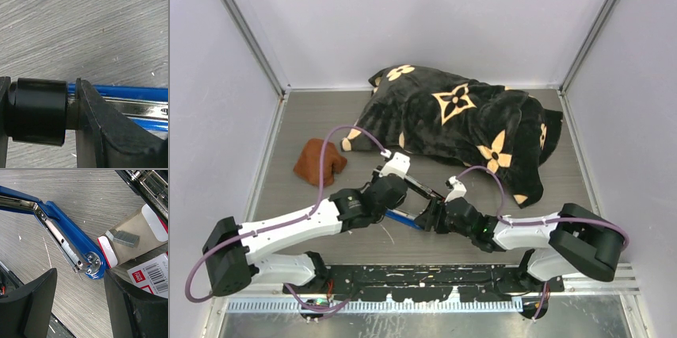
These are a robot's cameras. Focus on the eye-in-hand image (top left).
In this picture, how far from the camera is the blue stapler at (159, 110)?
a: 0.52 m
b: 0.11 m
c: 0.05 m
d: 0.24 m
d
Say the depth of the spot at (117, 23).
a: 0.17 m
b: 0.27 m
b
Distance from camera to the spot at (109, 20): does it exceed 0.36 m?
a: Yes
b: No
b
Where along the depth axis is the spot at (109, 1), counting from the camera?
a: 0.03 m
b: 0.06 m
c: 0.12 m
d: 0.27 m
d
Which of the spot at (66, 149) or the spot at (137, 110) is the shorter distance from the camera?
a: the spot at (137, 110)
b: the spot at (66, 149)
a
Please tell me the depth of the spot at (153, 51) as seen from the camera.
a: 0.27 m
b: 0.17 m
a
distance from camera to the spot at (64, 156)?
a: 0.48 m
b: 0.28 m
b
